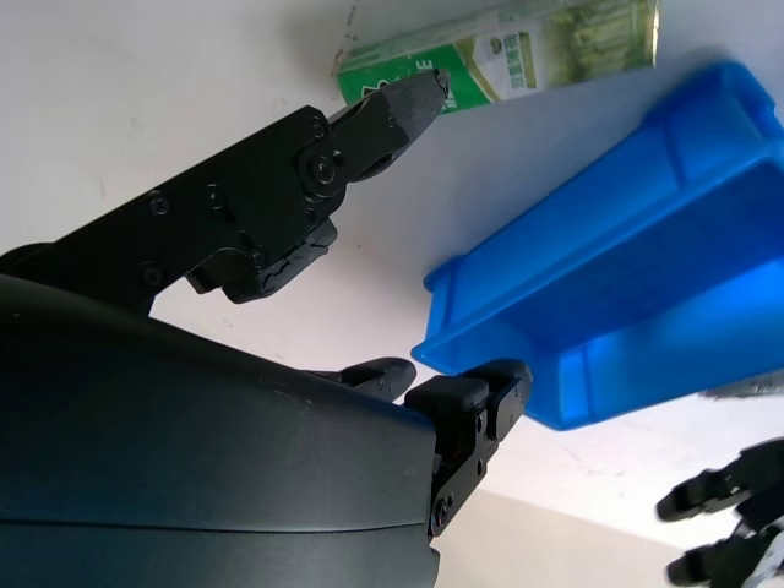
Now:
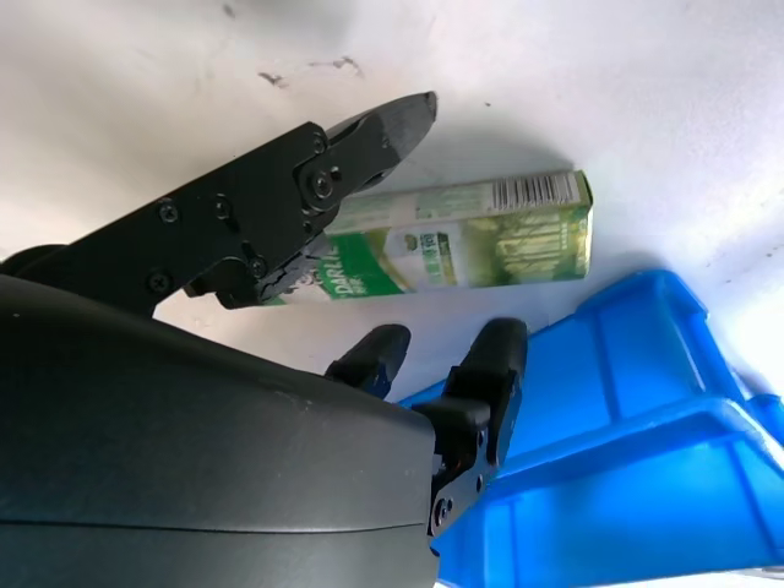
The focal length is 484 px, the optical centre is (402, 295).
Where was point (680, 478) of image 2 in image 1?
[748, 297]
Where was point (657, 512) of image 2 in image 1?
[725, 329]
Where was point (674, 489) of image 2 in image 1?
[742, 307]
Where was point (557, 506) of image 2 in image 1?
[629, 342]
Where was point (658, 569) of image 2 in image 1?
[725, 373]
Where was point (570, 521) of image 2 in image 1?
[641, 351]
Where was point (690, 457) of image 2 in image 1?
[758, 277]
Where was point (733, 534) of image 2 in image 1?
out of view
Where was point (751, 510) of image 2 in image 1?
out of view
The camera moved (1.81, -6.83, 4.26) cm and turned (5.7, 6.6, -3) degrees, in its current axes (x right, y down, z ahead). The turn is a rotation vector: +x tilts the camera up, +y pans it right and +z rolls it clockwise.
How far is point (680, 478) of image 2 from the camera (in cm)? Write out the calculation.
Match in image 1: (748, 297)
Lens distortion: small
With the camera's turn undone = (748, 297) rotated by (-5.7, -6.6, 3) degrees = (670, 359)
Disparity in y = 359 - 478 = -119 px
Pixels from centre = 359 - 295 = 64 px
Depth = (focal length × move down - pixels from centre × move ahead) / disparity = (484 × (-6.83) - 64 × 4.26) / (-119) = (-3305.72 - 272.64) / (-119) = -3578.36 / (-119) = 30.1 cm
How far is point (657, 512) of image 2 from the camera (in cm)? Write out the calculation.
Match in image 1: (725, 329)
Lens distortion: small
With the camera's turn undone = (725, 329) rotated by (-5.7, -6.6, 3) degrees = (650, 389)
Disparity in y = 389 - 512 = -123 px
Pixels from centre = 389 - 295 = 94 px
Depth = (focal length × move down - pixels from centre × move ahead) / disparity = (484 × (-6.83) - 94 × 4.26) / (-123) = (-3305.72 - 400.44) / (-123) = -3706.16 / (-123) = 30.1 cm
